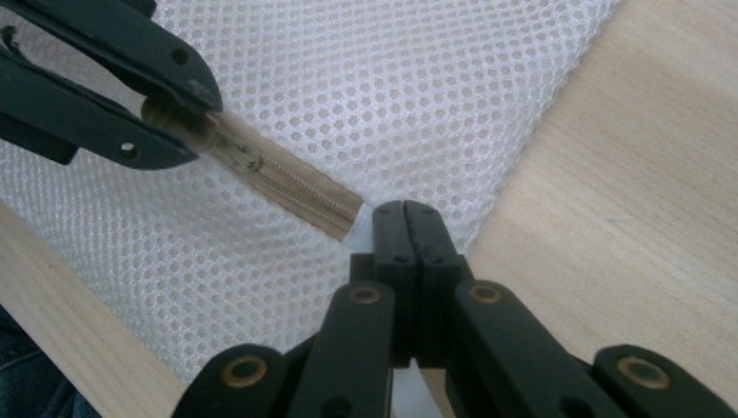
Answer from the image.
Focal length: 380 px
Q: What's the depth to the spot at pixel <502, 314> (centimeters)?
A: From where the picture was taken, the spot at pixel <502, 314> is about 6.0 cm away.
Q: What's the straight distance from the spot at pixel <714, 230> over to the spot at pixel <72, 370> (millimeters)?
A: The distance of the spot at pixel <714, 230> from the spot at pixel <72, 370> is about 198 mm.
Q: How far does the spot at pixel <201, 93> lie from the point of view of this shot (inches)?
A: In this image, the depth of the spot at pixel <201, 93> is roughly 3.1 in.
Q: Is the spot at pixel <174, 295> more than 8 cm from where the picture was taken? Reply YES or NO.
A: YES
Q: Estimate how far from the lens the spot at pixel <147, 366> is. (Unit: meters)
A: The camera is separated from the spot at pixel <147, 366> by 0.118 m.
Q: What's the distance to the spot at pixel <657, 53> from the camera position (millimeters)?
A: The distance from the camera to the spot at pixel <657, 53> is 112 mm.
